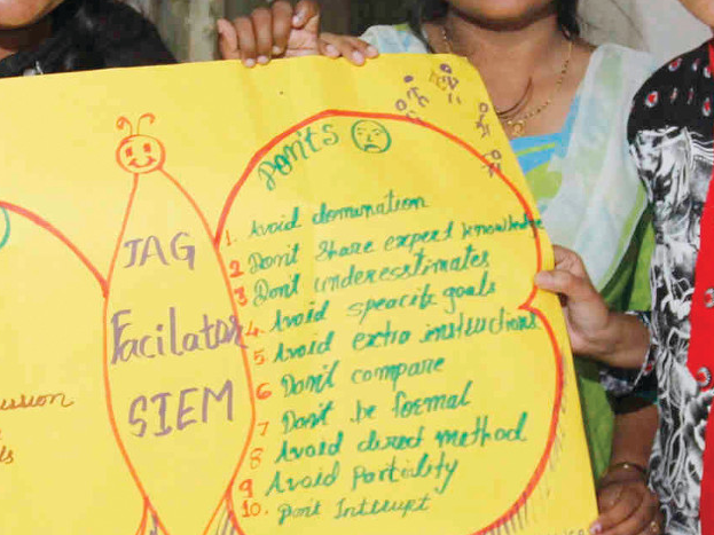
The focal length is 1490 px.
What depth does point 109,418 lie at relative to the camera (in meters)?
1.33

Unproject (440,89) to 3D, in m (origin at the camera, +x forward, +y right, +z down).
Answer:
(1.53, 0.09, -0.18)

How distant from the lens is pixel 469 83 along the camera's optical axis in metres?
1.55

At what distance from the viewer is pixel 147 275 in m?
1.35

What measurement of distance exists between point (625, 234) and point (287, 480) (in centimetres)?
62

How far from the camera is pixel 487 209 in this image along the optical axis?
1.51 metres

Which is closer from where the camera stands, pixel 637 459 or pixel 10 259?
pixel 10 259

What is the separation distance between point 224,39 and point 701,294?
1.90 ft

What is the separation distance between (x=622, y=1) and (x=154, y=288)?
85.7 inches

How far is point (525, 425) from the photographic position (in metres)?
1.48

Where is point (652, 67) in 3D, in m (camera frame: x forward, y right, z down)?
(1.89, 0.37, -0.25)

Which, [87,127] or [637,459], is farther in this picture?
[637,459]

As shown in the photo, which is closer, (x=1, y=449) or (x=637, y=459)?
(x=1, y=449)

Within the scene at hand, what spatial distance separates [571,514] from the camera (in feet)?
4.87

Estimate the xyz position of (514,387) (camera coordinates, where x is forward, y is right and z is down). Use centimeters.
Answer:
(148, 16, 12)

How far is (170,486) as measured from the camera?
134 centimetres

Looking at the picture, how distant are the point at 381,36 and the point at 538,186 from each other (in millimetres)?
316

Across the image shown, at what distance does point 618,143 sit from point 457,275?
1.44 feet

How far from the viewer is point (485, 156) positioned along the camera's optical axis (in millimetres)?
1527

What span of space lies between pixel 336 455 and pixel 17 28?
2.25 feet

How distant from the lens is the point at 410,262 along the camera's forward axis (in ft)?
4.78
